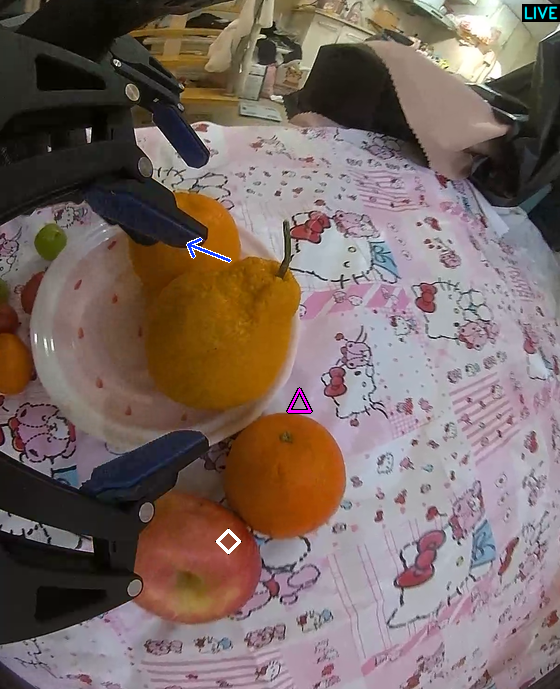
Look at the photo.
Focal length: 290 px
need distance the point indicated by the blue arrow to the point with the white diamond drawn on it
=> About 5.3 inches
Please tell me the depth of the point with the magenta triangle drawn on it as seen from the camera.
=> About 8.2 inches
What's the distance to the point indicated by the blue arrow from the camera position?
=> About 4.3 inches
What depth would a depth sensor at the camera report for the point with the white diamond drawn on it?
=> About 4.4 inches
